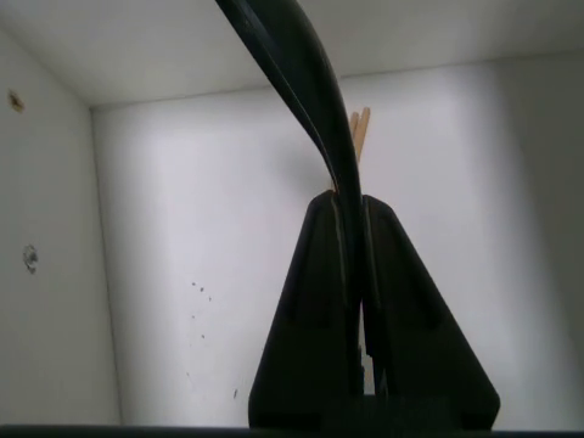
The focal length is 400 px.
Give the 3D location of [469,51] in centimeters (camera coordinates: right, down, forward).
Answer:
(10.4, -9.8, 22.5)

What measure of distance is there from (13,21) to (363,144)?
169 millimetres

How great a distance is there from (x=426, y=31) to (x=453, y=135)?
0.07 m

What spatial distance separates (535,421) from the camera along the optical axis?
20.8 centimetres

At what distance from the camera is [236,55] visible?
20.1 cm

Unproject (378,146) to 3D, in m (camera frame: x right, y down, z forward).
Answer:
(0.052, -0.044, 0.234)

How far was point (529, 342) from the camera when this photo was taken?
216 mm

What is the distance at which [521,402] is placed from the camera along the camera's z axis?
0.689 ft

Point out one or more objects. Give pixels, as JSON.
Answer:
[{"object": "spoon", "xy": [296, 84]}]

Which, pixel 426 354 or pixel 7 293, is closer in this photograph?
pixel 426 354

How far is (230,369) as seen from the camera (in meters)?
0.21

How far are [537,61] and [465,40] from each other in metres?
0.07

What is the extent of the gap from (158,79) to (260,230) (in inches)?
3.78

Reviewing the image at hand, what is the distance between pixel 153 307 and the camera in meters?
0.22

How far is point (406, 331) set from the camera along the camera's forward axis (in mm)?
76

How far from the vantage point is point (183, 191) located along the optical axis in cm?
22.9

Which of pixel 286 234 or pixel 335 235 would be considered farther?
pixel 286 234

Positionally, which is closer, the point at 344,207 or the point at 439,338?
the point at 439,338
